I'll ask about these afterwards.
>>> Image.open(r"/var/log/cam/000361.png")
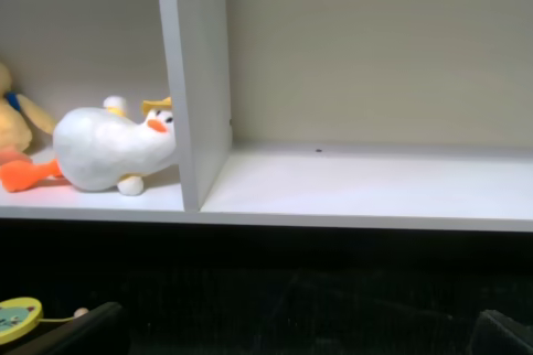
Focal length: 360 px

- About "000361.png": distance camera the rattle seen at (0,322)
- Around 29.2cm.
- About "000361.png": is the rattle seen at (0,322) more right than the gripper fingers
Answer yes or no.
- no
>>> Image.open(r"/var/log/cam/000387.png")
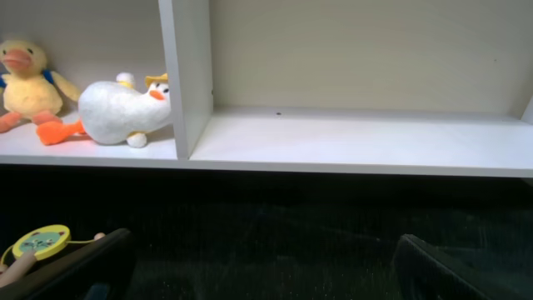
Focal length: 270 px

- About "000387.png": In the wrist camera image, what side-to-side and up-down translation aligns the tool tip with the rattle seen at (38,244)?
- About 24.7cm left and 15.1cm down.
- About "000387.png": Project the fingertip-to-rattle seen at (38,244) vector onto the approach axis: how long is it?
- 13.1cm from the fingertips.
